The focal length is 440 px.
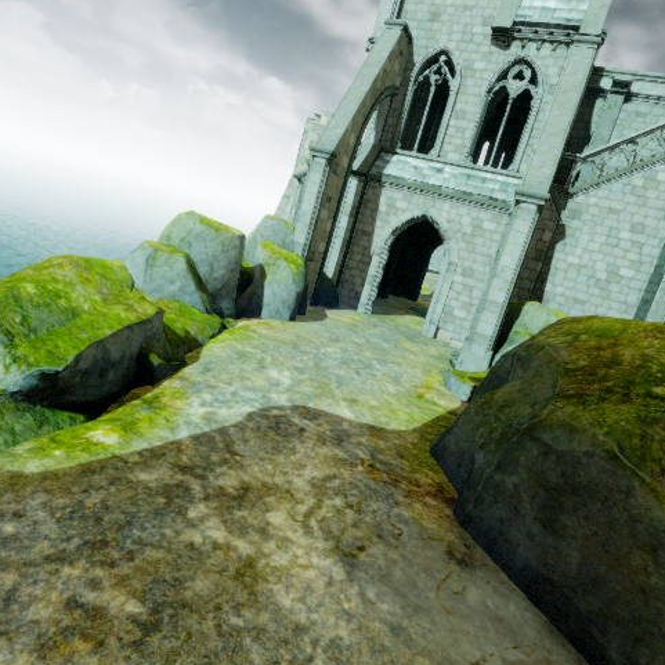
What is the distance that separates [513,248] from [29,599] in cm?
1336

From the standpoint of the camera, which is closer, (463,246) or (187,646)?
(187,646)

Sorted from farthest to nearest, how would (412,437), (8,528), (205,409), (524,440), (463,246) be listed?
(463,246) → (412,437) → (205,409) → (524,440) → (8,528)

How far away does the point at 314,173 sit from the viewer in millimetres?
15265

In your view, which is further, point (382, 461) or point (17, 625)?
point (382, 461)

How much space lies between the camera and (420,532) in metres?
5.68

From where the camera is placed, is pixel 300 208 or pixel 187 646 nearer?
pixel 187 646

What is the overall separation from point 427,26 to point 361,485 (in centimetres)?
1927

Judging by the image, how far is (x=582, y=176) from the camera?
19.2 meters

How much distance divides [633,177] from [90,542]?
2002 centimetres

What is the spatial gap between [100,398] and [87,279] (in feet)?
7.07

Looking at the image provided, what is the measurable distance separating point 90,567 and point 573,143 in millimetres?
22520

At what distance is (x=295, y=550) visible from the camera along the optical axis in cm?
476

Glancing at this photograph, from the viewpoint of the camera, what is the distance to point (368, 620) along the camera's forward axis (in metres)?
4.22

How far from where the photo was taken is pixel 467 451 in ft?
23.1

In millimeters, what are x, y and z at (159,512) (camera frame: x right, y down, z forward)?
(-1812, 1866, 4706)

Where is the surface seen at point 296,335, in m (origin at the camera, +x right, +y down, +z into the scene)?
(-1.06, 0.05, 12.94)

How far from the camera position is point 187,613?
3.74m

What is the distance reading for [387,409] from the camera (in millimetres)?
9312

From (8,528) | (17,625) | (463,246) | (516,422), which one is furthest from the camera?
(463,246)

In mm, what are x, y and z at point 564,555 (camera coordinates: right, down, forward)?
(2530, 2414, 5087)

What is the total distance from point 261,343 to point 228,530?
678cm

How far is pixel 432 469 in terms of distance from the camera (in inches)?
290
